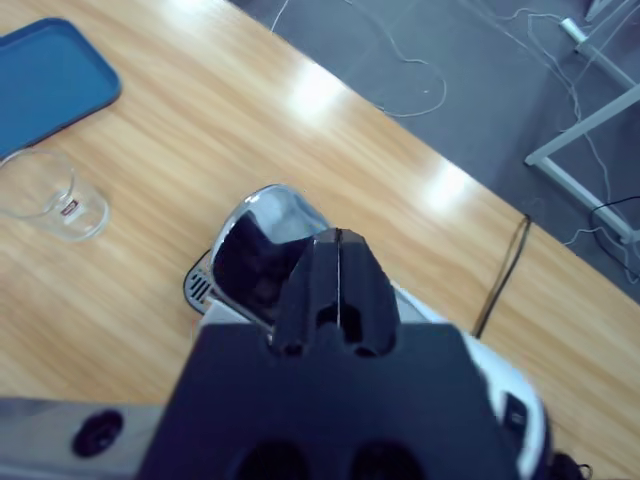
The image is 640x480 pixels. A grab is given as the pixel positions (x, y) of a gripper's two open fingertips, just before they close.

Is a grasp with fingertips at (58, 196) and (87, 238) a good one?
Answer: Yes

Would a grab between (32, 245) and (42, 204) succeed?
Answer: Yes

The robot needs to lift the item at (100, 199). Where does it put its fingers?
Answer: [[41, 240], [101, 179]]

